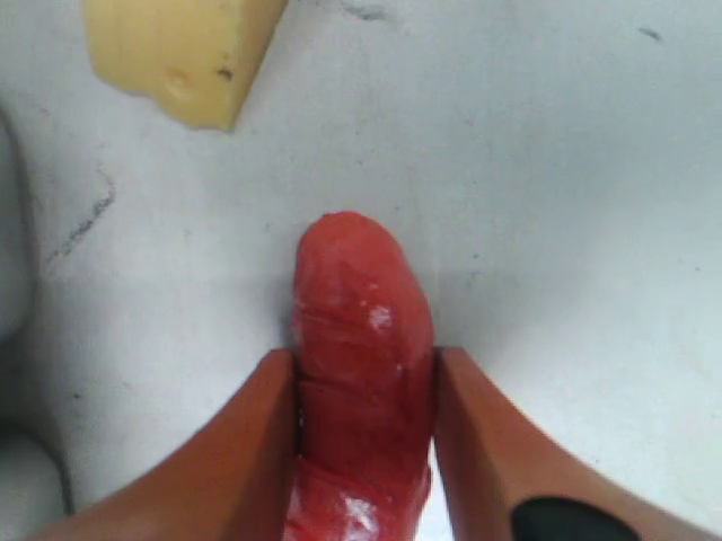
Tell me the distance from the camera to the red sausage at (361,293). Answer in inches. 4.2
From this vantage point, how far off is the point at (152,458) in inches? 5.4
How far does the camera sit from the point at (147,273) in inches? 5.2
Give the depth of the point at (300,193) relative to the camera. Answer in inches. 5.0
